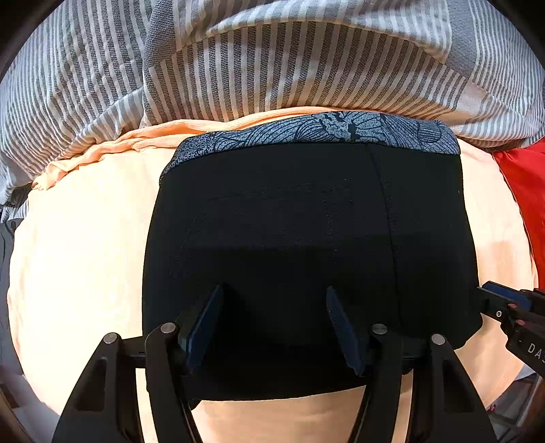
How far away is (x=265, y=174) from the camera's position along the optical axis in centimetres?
12.9

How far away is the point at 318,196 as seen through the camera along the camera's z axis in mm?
124

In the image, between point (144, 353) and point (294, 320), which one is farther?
point (294, 320)

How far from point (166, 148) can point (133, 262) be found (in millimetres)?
145

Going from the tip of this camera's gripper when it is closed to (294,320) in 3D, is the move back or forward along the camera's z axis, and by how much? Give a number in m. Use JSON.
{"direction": "back", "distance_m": 0.026}

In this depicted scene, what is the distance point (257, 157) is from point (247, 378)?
135 mm

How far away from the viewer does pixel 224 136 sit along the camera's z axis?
0.459 ft

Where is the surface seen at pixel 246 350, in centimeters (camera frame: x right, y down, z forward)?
(-1.5, 6.4, 10.0)

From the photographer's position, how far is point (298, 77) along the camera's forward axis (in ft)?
0.58

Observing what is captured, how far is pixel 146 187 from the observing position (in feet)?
0.70

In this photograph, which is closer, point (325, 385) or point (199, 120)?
point (325, 385)

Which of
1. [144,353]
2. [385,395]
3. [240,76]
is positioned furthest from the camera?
[240,76]

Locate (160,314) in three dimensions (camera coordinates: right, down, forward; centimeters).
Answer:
(-6.7, 4.9, 10.6)

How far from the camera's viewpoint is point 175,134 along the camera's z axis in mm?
221

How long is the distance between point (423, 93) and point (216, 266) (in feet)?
0.99

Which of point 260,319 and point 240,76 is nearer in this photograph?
point 260,319

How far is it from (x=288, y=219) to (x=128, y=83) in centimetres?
23.2

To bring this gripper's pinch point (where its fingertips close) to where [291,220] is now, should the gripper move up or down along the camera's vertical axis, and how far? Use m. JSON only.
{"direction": "up", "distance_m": 0.041}

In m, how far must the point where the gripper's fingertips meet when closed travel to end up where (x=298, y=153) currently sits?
0.09

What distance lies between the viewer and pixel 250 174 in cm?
13.0

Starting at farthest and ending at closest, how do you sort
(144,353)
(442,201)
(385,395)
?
(442,201)
(144,353)
(385,395)

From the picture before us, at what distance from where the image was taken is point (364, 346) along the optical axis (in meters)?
0.07

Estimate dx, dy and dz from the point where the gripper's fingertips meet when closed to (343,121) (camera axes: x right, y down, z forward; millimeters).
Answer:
(53, -116, 5)

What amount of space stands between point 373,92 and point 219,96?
18.0cm

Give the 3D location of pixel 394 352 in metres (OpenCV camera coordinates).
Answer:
(0.043, 0.043, 0.057)

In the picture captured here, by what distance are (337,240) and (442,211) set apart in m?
0.09

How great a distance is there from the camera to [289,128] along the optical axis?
135mm
